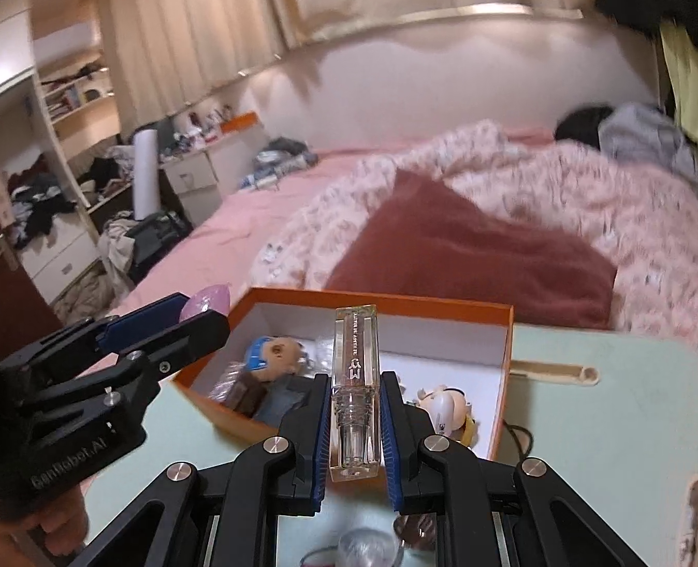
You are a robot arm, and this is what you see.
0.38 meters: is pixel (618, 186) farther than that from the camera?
yes
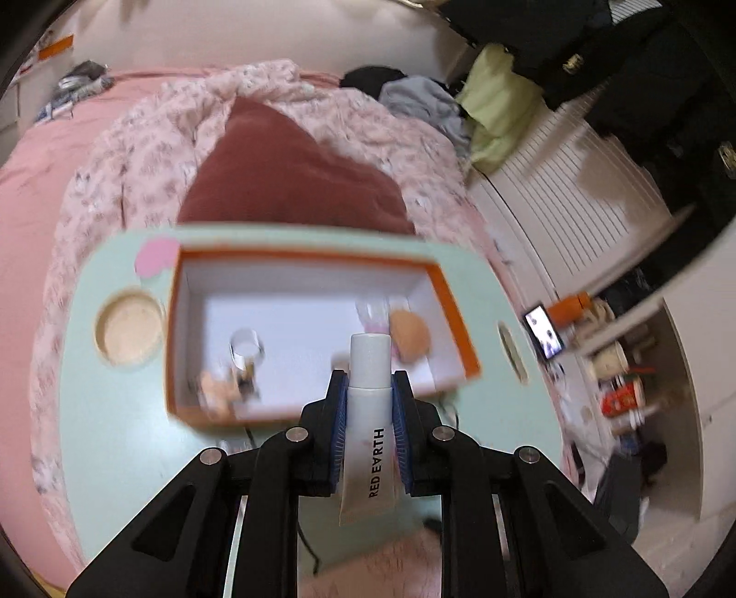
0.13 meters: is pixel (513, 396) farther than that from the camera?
yes
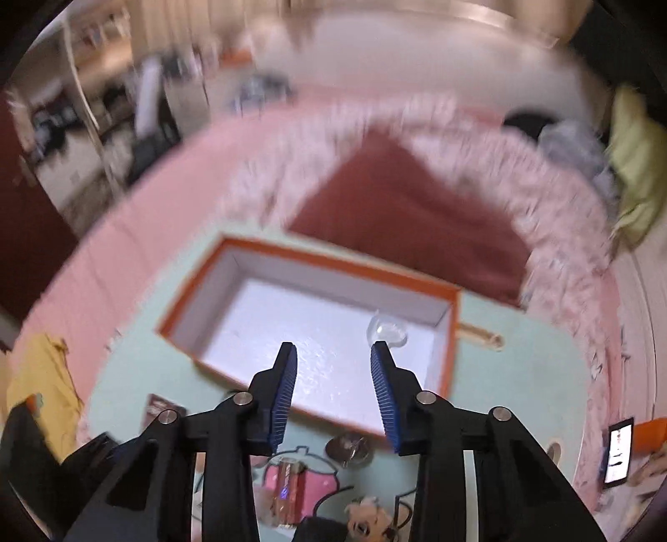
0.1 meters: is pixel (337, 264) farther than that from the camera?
yes
